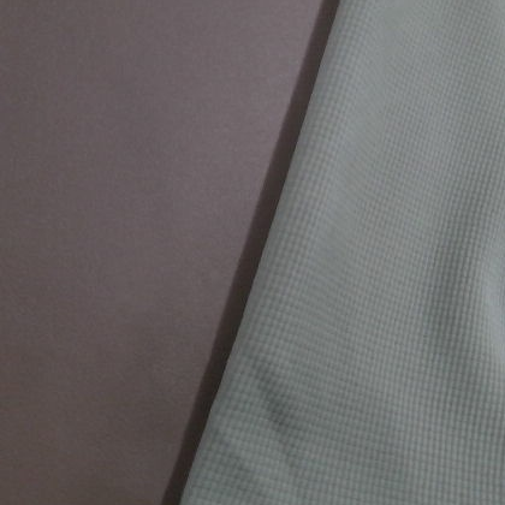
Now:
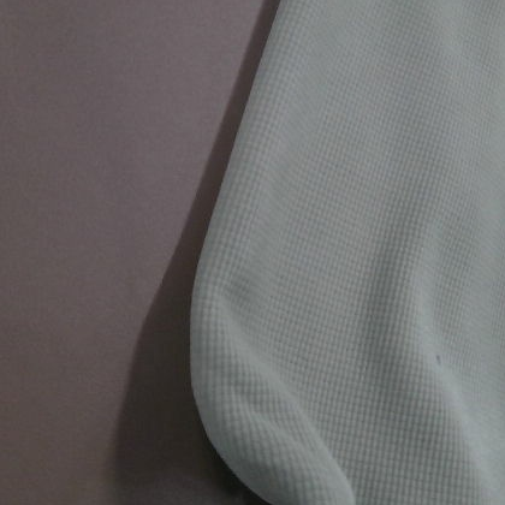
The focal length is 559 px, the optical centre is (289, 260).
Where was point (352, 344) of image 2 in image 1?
[420, 336]
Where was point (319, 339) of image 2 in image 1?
[386, 331]
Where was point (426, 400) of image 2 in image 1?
[494, 394]
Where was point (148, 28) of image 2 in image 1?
[216, 14]
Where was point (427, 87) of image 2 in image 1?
[489, 74]
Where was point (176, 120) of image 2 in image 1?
[244, 108]
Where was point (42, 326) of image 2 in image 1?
[118, 314]
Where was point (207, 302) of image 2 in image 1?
[278, 291]
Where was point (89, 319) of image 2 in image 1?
[163, 308]
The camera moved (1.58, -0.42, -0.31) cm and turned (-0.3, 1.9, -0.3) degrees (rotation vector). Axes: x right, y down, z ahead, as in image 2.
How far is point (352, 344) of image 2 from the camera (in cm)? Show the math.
Match in image 1: (420, 336)
Lens distortion: small
Corrected for the turn = (420, 336) rotated by (0.3, -1.9, 0.3) degrees = (400, 333)
Disparity in x = 400 - 352 = 48 px
Pixels from centre = 400 - 289 = 111 px
Depth = (focal length × move right - pixels from centre × move ahead) / disparity = (559 × 1.58 - 111 × (-0.31)) / 48 = (883.22 - (-34.41)) / 48 = 917.63 / 48 = 19.1 cm
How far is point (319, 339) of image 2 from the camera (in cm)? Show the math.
Match in image 1: (386, 331)
Lens distortion: small
Corrected for the turn = (386, 331) rotated by (0.3, -1.9, 0.3) degrees = (367, 328)
Disparity in x = 367 - 319 = 48 px
Pixels from centre = 367 - 289 = 78 px
Depth = (focal length × move right - pixels from centre × move ahead) / disparity = (559 × 1.58 - 78 × (-0.31)) / 48 = (883.22 - (-24.18)) / 48 = 907.4 / 48 = 18.9 cm
